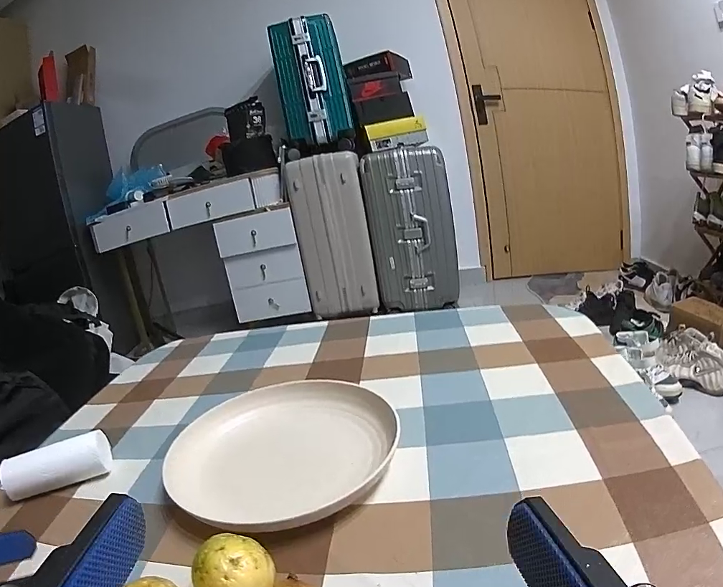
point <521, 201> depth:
264 centimetres
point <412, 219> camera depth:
225 centimetres
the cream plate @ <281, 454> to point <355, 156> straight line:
200 centimetres
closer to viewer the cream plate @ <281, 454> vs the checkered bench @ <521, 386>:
the cream plate
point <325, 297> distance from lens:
233 centimetres
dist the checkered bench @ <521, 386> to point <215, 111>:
243 centimetres
